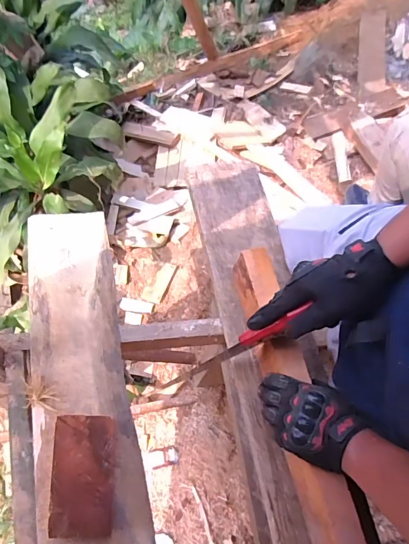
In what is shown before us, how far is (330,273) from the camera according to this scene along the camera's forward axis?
1.641 feet

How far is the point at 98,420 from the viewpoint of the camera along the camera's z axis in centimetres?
59.4

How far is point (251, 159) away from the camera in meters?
1.803

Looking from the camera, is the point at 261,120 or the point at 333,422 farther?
the point at 261,120

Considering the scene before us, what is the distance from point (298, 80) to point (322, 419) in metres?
2.021

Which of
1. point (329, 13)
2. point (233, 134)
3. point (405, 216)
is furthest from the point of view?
point (329, 13)

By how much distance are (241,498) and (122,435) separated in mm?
750

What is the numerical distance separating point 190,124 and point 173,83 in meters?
0.415

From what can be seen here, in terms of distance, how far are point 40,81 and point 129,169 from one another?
2.005 ft

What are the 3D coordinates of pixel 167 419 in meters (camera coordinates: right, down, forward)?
(-0.131, 0.506, 1.339)

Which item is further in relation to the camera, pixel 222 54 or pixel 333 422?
pixel 222 54

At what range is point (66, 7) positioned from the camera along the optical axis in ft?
4.822

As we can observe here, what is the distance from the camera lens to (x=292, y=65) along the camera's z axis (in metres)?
2.244

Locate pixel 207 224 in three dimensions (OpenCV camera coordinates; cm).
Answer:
(0.2, -9.6, 83.2)

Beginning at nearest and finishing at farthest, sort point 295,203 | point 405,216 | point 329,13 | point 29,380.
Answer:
1. point 405,216
2. point 29,380
3. point 295,203
4. point 329,13

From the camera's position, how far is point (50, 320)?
0.707 metres

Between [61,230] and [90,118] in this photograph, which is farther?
[90,118]

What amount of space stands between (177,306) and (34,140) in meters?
0.714

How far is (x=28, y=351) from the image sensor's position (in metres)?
0.678

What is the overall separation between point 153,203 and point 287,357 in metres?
1.114

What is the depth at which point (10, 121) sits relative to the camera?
120.8 centimetres

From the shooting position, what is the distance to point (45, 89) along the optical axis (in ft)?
4.317

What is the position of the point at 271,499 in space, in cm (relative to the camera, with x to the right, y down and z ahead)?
(10.1, 35.4, 62.3)
